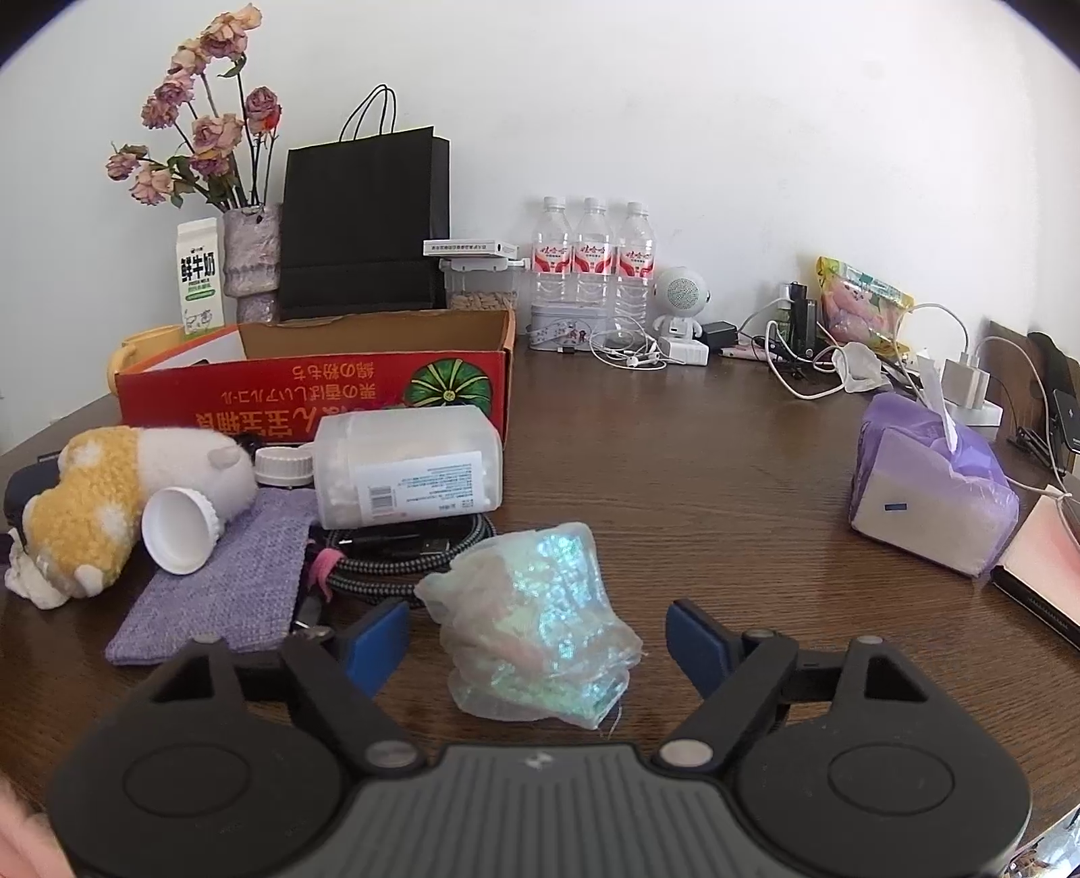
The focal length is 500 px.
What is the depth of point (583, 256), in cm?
68.6
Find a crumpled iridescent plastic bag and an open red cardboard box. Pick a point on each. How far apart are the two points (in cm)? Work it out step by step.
Crumpled iridescent plastic bag: at (541, 622), depth ≈ 12.5 cm
Open red cardboard box: at (311, 399), depth ≈ 31.1 cm
Offset in the image plane ≈ 18.1 cm
Depth offset = 31.1 − 12.5 = 18.6 cm
Straight-line distance = √(offset in the image plane² + depth offset²) = √(18.1² + 18.6²) = 26.0 cm
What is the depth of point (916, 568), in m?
0.227
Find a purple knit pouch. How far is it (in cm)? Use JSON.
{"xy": [223, 575], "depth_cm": 17.3}
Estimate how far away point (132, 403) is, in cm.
29.7
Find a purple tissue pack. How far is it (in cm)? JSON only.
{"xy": [932, 494], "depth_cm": 21.7}
